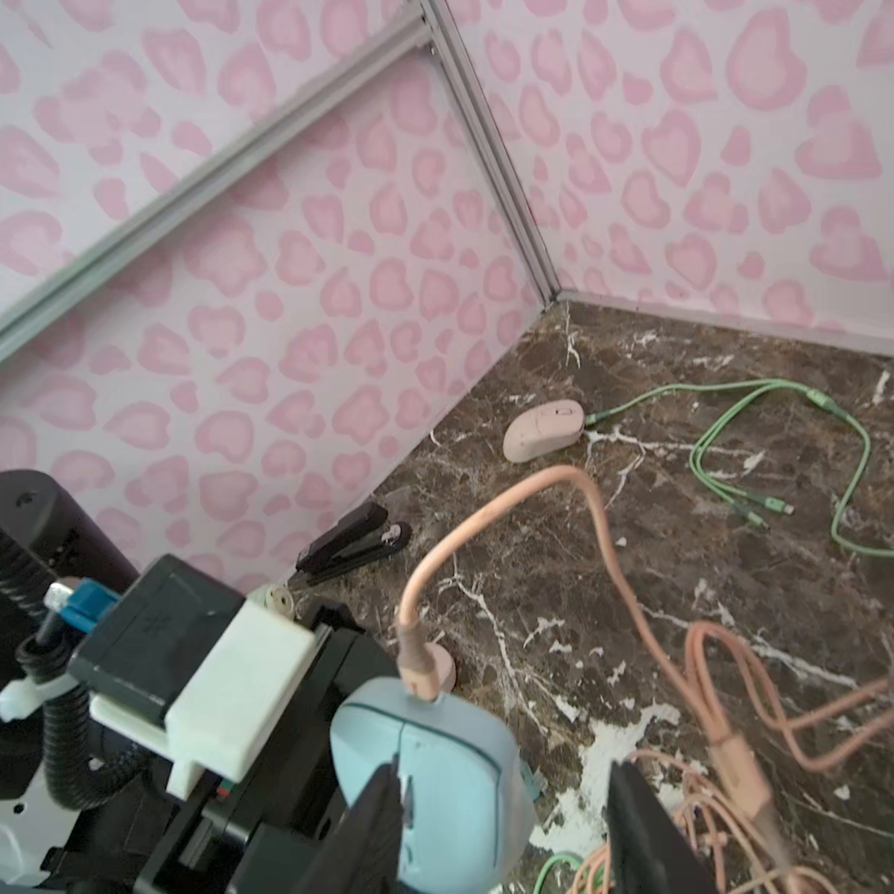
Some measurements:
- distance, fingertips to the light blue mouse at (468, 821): 5.7 cm
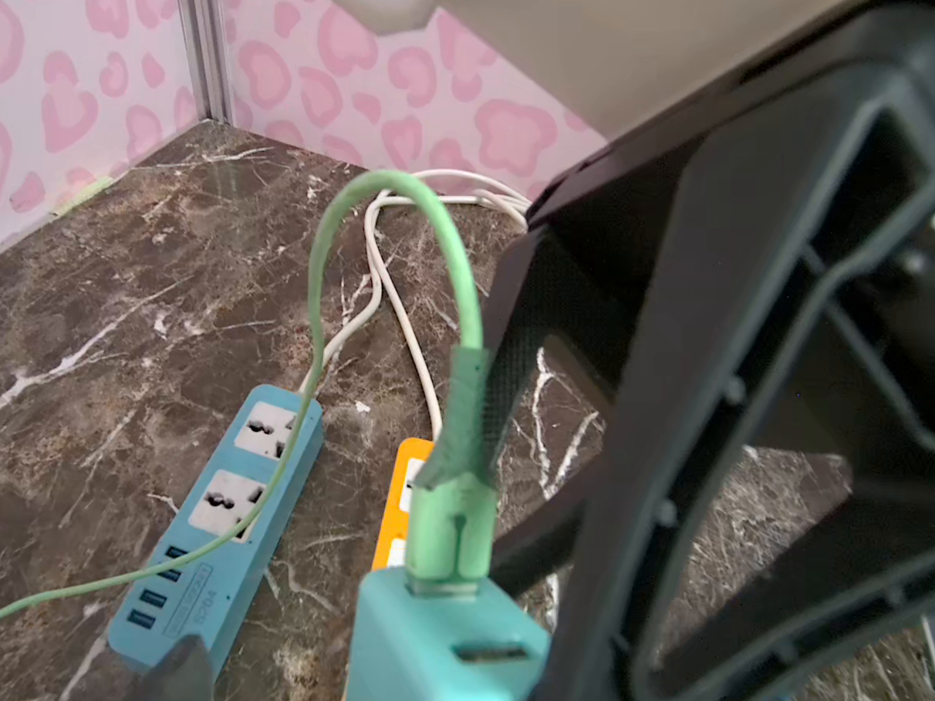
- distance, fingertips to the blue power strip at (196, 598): 19.3 cm
